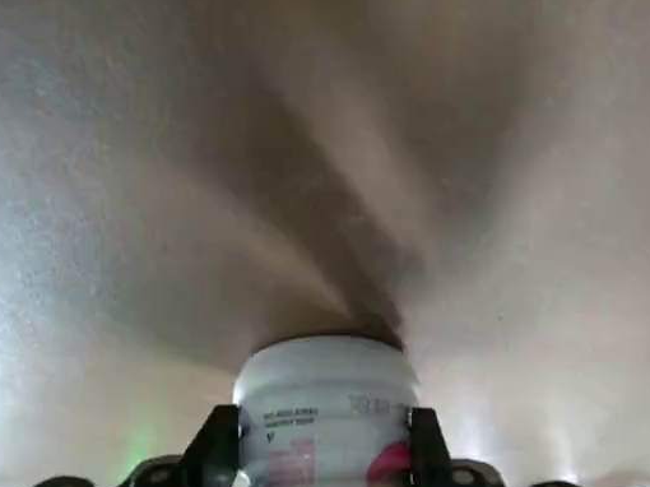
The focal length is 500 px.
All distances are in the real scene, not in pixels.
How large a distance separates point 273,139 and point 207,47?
1.9 cm

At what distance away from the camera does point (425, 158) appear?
3.50 inches

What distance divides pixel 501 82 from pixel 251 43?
0.123 ft

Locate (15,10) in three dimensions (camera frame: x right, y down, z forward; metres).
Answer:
(-0.039, -0.029, 0.066)

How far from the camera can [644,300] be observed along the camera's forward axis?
13.7 centimetres

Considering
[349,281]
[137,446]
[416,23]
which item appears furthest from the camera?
[137,446]

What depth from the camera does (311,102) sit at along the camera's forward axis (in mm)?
78

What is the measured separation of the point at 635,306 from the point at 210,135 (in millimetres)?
130

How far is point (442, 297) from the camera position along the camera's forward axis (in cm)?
13.3

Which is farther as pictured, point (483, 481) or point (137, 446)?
point (137, 446)

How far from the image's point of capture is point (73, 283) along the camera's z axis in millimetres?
123

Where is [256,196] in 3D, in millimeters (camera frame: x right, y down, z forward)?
(-13, -9, 97)

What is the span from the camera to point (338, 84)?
76 millimetres

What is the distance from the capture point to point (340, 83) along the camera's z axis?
75mm

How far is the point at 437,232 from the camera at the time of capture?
0.108m

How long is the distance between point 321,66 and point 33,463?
13.35 inches

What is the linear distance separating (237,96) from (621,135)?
65mm

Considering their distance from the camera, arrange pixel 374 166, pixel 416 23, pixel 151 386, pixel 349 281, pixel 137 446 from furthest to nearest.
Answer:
1. pixel 137 446
2. pixel 151 386
3. pixel 349 281
4. pixel 374 166
5. pixel 416 23

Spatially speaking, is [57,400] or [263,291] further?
[57,400]

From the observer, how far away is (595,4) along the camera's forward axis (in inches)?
2.53

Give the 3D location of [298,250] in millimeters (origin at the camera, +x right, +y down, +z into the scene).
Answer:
(-6, 2, 113)

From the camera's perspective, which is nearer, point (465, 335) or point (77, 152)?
point (77, 152)

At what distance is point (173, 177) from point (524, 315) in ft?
0.349
